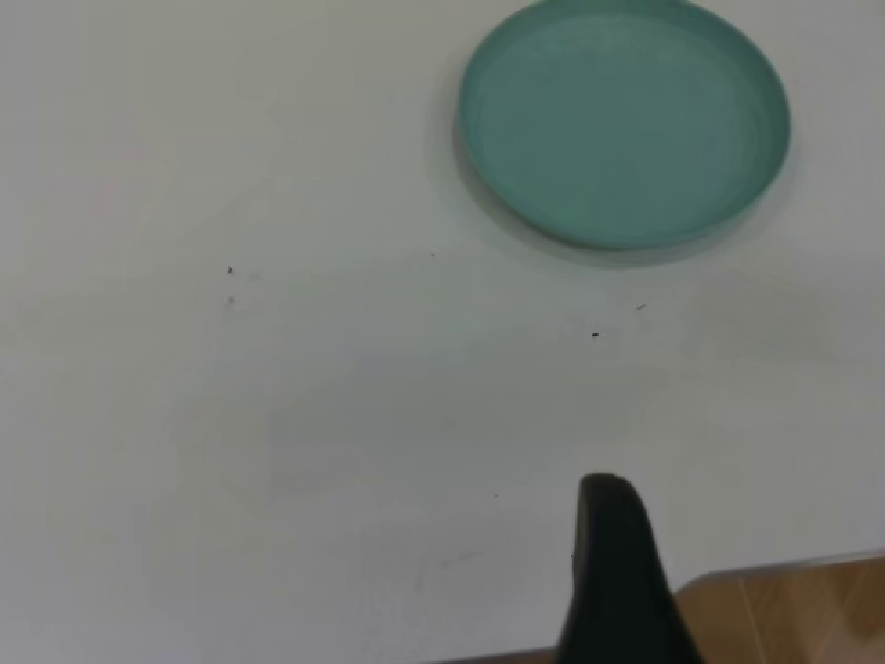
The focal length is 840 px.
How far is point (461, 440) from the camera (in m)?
0.446
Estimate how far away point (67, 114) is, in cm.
54.0
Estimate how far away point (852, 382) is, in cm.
45.7
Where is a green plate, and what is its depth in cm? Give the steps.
Position in the image: (625, 123)
Edge pixels: (461, 124), (788, 124)
Apparent span = 788 - 461 = 327 px
Real span ~ 19.7 cm
Depth = focal length * real span / apparent span = 840 * 19.7 / 327 = 50.6 cm
